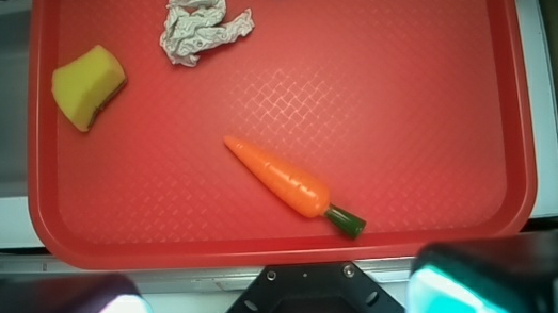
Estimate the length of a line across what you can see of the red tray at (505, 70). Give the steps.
Real size ≈ 41.5 cm
Opposite edges: (29, 94), (525, 76)
Size in the image = √((525 - 29)² + (94 - 76)²) = 496 px
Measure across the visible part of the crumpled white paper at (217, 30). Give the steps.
Real size ≈ 6.8 cm
Opposite edges: (164, 30), (251, 30)
Size in the image = 251 - 164 = 87 px
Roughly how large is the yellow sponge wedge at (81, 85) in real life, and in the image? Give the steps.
Real size ≈ 5.8 cm
Opposite edges: (62, 112), (108, 52)
Size in the image = √((108 - 62)² + (112 - 52)²) = 76 px
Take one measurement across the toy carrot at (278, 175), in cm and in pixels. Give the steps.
Real size ≈ 13.2 cm
Opposite edges: (225, 137), (360, 234)
Size in the image = √((360 - 225)² + (234 - 137)²) = 166 px
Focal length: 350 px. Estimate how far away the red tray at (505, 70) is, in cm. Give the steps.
Depth = focal length · real size / size in the image = 350 · 41.5 / 496 = 29.3 cm
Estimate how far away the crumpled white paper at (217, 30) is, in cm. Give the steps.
Depth = focal length · real size / size in the image = 350 · 6.8 / 87 = 27.4 cm
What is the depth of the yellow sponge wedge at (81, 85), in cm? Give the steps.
Depth = focal length · real size / size in the image = 350 · 5.8 / 76 = 26.7 cm
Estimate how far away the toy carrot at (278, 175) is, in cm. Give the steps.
Depth = focal length · real size / size in the image = 350 · 13.2 / 166 = 27.8 cm
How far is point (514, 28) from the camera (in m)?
0.292
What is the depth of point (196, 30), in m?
0.265
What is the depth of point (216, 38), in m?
0.273
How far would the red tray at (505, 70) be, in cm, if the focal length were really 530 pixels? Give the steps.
Depth = focal length · real size / size in the image = 530 · 41.5 / 496 = 44.3 cm
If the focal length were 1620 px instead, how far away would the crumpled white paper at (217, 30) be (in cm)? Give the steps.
Depth = focal length · real size / size in the image = 1620 · 6.8 / 87 = 126.6 cm
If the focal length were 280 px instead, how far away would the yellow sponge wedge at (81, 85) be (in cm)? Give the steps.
Depth = focal length · real size / size in the image = 280 · 5.8 / 76 = 21.4 cm
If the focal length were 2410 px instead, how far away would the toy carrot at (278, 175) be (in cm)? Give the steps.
Depth = focal length · real size / size in the image = 2410 · 13.2 / 166 = 191.6 cm
